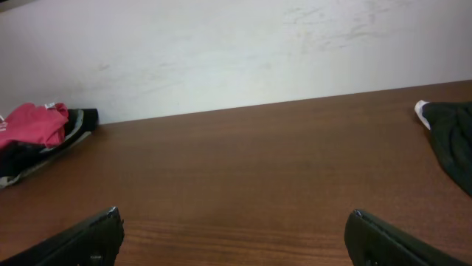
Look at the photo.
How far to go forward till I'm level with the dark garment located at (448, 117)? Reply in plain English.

Roughly 0.280 meters.

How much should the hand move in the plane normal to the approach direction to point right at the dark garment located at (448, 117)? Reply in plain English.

In the gripper's own frame, pointing the fingers straight at the dark garment located at (448, 117) calls for a shift of 0.336 meters right and 0.062 meters down.

